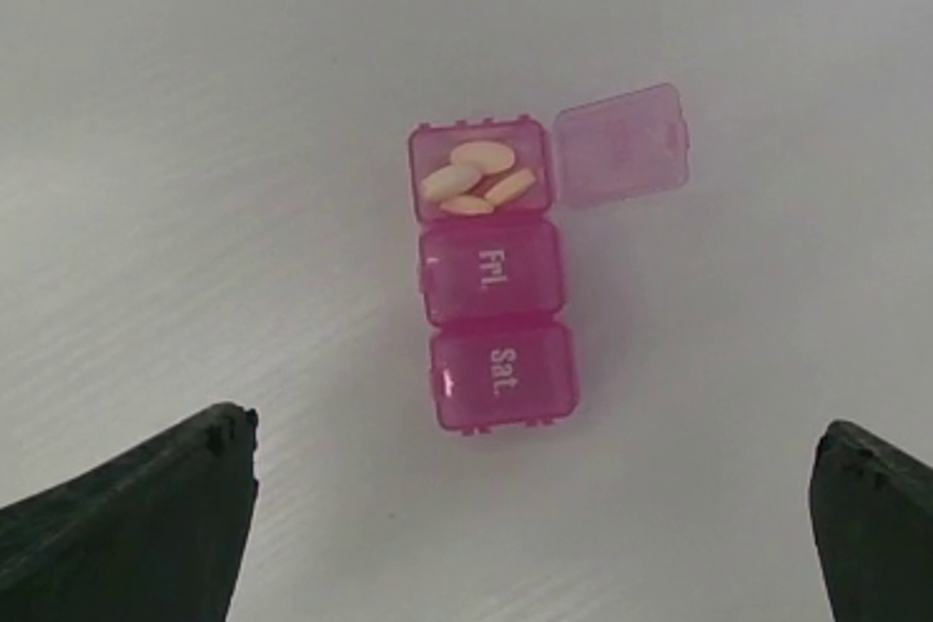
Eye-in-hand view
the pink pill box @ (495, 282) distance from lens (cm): 26.9
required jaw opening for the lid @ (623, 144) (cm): 3.7
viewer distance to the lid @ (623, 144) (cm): 26.2
